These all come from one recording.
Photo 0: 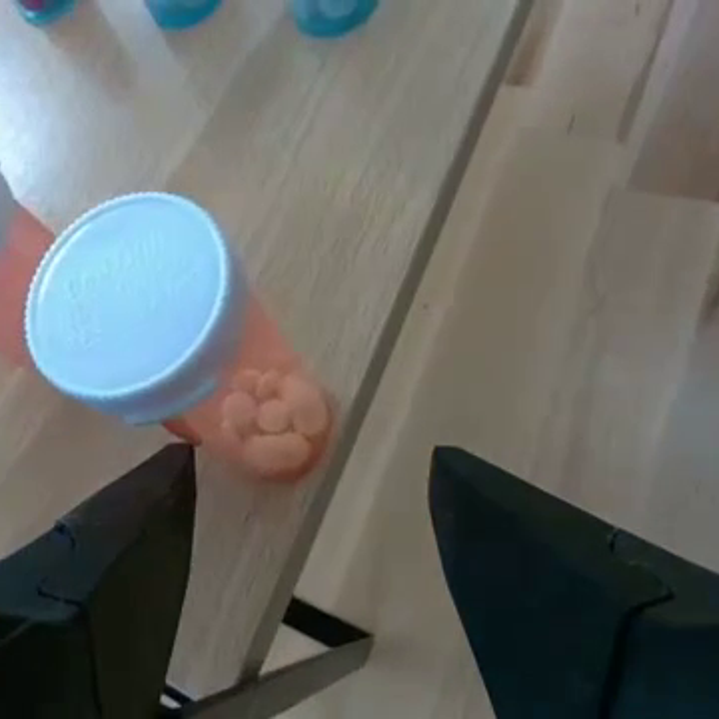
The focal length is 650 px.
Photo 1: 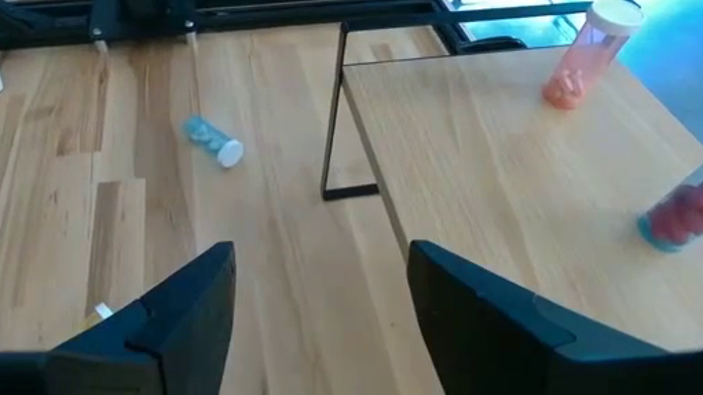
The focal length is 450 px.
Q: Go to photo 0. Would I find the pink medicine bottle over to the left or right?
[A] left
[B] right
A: [A] left
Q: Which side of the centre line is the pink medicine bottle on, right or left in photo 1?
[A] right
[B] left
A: [A] right
